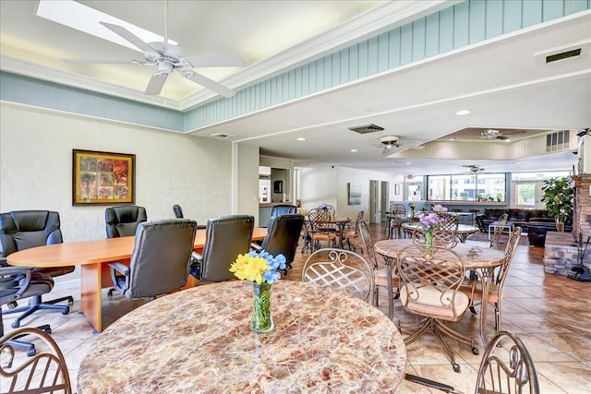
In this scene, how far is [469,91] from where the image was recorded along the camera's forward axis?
286 centimetres

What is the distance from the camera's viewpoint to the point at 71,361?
6.88 ft

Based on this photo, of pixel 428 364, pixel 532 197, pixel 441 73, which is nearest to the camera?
pixel 428 364

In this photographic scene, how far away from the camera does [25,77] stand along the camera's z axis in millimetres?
3373

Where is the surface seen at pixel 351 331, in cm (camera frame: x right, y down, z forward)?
(22, 54, 113)

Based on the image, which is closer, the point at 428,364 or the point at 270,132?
the point at 428,364

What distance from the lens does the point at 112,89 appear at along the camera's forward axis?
12.9ft

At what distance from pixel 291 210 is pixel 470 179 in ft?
33.8

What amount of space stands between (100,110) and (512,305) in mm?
5777

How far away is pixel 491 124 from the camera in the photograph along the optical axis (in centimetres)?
429

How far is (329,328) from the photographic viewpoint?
1.15 metres

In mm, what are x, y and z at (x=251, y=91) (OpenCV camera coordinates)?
(-571, -1371, 3674)

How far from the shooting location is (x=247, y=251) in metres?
3.01

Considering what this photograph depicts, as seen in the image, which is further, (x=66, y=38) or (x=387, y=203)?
(x=387, y=203)

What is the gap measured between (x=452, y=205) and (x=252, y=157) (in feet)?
30.7

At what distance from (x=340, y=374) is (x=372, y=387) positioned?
101 mm

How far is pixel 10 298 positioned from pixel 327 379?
267cm

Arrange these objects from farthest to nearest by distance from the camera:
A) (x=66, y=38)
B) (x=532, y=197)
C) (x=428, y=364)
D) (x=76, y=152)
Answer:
(x=532, y=197) → (x=76, y=152) → (x=66, y=38) → (x=428, y=364)

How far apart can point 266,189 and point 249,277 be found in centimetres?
939

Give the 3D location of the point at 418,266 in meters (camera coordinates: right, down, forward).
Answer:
(0.98, 0.55, 2.24)

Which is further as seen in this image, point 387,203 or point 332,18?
point 387,203

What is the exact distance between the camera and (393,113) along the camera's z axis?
361 centimetres

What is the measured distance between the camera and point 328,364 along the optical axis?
0.91 meters
